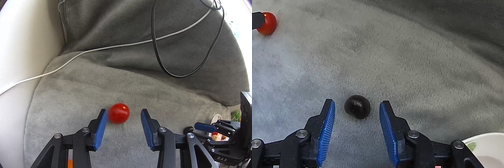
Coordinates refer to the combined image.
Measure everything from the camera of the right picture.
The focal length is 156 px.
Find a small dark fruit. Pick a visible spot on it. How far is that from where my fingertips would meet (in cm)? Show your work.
Where the fingertips would meet: at (356, 108), depth ~ 12.9 cm
Small dark fruit: at (357, 106), depth ~ 12.6 cm
Ahead = object depth - fingertip depth = 12.6 - 12.9 = -0.3 cm
Right of the fingertips ~ 0.0 cm
Down from the fingertips ~ -0.2 cm
Total distance = sqrt(ahead**2 + right**2 + down**2) = sqrt((-0.3)**2 + 0.0**2 + (-0.2)**2) = 0.4 cm
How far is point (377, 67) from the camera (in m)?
0.15
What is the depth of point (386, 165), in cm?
12.2
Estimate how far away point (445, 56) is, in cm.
13.5
